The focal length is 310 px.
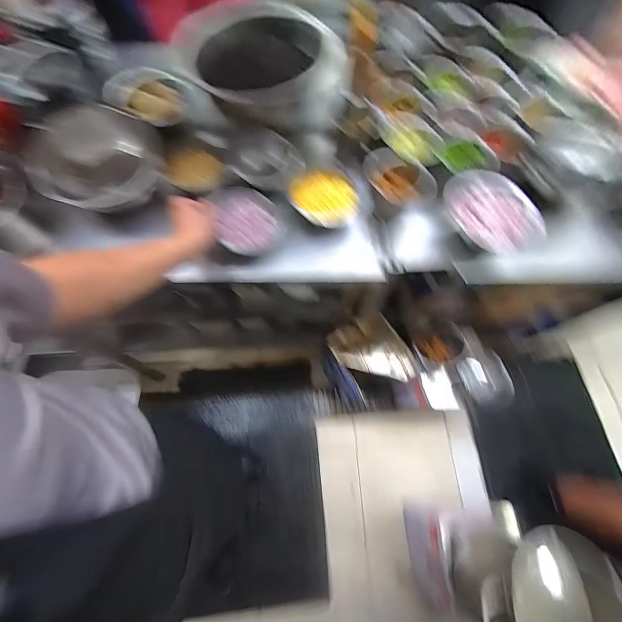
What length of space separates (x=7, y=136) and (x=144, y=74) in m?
0.362

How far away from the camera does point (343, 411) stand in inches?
55.99

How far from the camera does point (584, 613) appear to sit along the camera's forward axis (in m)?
0.683

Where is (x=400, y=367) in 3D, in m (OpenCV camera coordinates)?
(0.321, 0.203, 1.120)

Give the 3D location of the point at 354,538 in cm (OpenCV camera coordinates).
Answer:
(17.2, 90.7, 124.1)

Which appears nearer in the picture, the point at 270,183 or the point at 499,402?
the point at 270,183

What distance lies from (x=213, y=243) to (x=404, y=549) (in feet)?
4.286

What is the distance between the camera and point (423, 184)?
70.2 cm

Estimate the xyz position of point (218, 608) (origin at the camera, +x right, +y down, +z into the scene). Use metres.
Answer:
(-0.330, 1.061, 1.108)

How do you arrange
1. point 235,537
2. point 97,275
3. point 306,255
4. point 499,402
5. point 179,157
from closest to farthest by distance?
point 97,275
point 306,255
point 179,157
point 235,537
point 499,402

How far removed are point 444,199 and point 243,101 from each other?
49.3cm

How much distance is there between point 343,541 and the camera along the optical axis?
1.236 m

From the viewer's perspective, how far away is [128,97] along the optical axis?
817 millimetres

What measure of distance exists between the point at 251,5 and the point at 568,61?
3.050ft

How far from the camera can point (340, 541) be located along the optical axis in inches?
48.70

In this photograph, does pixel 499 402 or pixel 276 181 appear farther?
pixel 499 402

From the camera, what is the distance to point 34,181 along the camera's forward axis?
23.77 inches

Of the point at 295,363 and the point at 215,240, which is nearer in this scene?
the point at 215,240

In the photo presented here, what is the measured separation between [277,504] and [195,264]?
114.1cm

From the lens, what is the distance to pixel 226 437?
139.5cm

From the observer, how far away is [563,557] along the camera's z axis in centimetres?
75.8

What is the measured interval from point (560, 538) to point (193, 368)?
136.5cm

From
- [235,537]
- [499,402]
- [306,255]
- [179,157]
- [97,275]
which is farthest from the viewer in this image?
[499,402]
